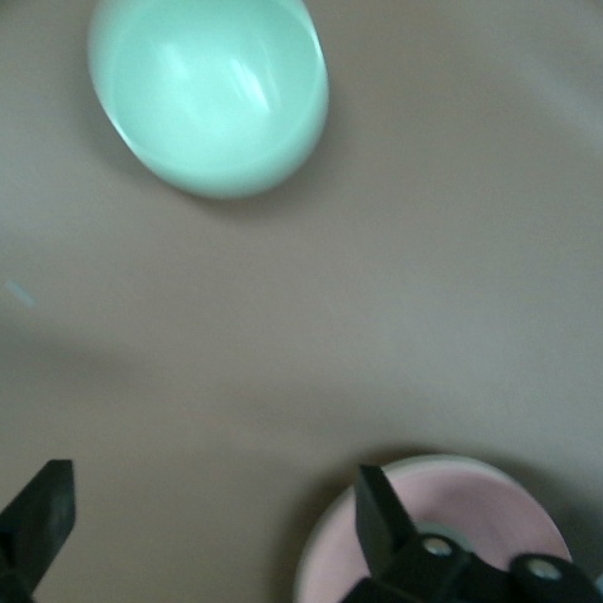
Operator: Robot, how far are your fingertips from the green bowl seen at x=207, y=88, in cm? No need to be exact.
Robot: 27 centimetres
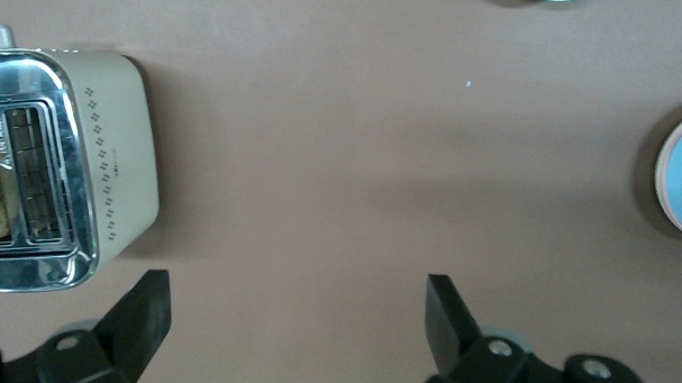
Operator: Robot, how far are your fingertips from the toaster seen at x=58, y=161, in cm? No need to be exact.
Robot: 37 centimetres
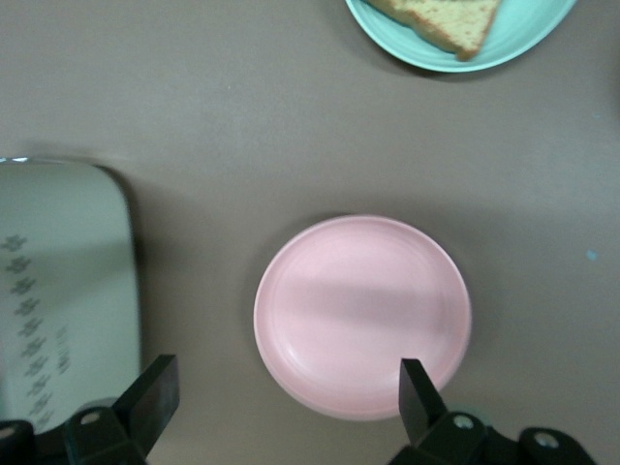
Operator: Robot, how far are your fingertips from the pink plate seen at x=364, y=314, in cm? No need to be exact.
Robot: 21 centimetres
